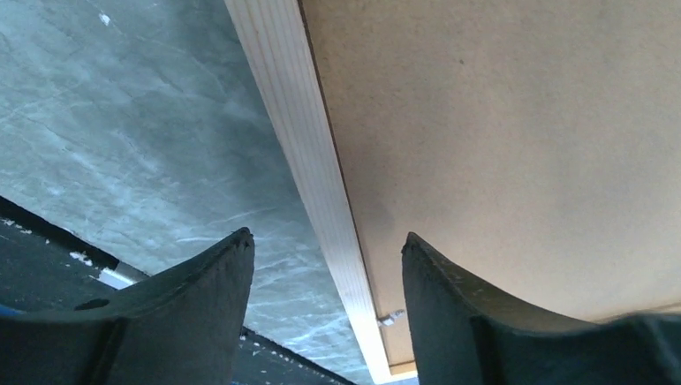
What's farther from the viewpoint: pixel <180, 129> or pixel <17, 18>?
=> pixel <180, 129>
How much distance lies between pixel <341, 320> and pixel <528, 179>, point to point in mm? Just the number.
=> 157
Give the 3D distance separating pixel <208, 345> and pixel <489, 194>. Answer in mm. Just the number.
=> 122
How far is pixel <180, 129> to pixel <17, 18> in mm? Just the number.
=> 47
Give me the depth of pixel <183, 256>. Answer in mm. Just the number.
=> 178
